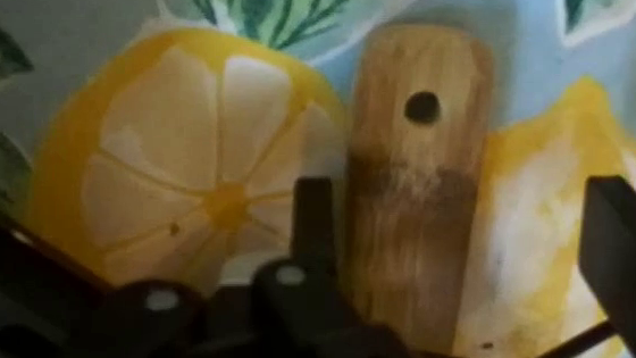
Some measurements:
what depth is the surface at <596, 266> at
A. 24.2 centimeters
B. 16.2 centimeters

B

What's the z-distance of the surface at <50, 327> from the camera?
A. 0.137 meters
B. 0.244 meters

A

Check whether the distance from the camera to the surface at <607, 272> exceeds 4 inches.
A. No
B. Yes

B

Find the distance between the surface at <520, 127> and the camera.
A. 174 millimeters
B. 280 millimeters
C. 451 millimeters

A

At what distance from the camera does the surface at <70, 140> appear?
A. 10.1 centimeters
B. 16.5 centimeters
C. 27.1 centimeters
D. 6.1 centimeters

B

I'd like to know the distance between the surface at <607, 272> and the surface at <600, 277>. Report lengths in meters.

0.005 meters

